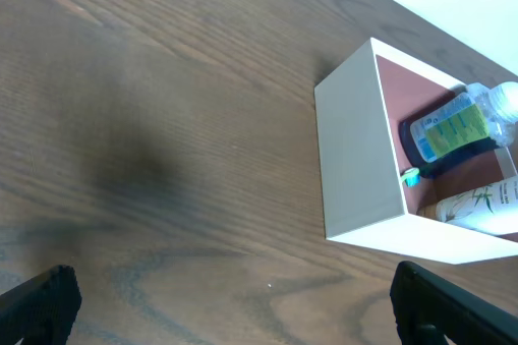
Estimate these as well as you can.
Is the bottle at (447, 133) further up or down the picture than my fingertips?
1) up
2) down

1

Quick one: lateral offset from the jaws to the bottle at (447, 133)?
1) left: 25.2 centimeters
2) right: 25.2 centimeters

2

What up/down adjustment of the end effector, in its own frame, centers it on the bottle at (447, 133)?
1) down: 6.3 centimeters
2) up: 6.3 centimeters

1

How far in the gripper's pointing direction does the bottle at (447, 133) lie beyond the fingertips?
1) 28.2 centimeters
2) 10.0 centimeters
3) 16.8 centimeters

1

